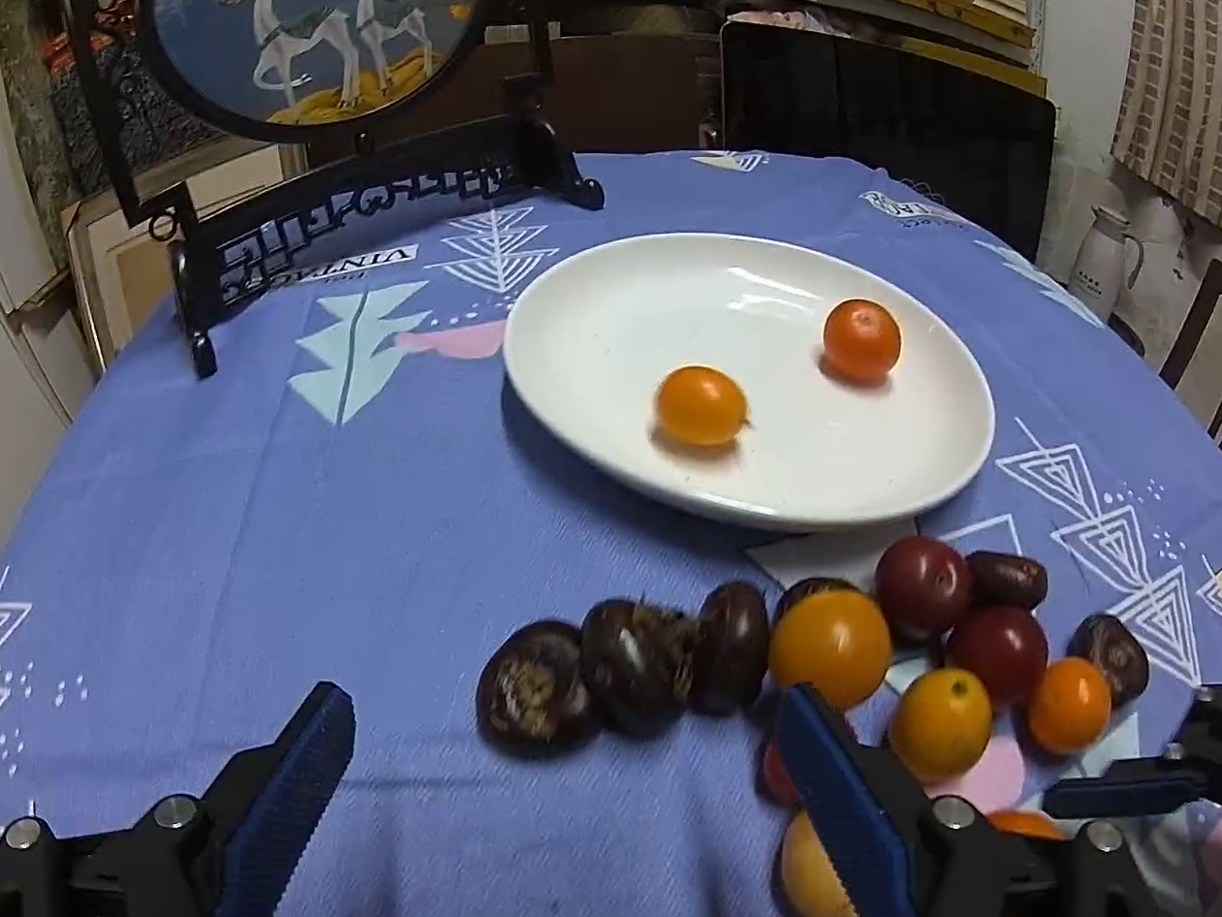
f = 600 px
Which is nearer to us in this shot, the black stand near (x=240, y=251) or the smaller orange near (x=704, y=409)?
The closer one is the smaller orange.
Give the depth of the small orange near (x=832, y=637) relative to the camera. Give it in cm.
14.8 cm from the camera.
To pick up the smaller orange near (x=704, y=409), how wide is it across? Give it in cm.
Looks like 3.8 cm.
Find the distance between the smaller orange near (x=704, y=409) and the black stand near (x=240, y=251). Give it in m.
That's roughly 0.395 m.
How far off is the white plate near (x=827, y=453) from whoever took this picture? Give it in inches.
Approximately 10.1 in.
